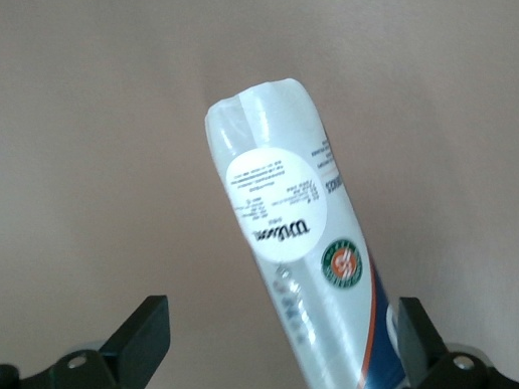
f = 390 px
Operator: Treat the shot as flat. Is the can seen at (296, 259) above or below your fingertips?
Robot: Above
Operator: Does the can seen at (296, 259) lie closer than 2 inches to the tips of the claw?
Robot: No
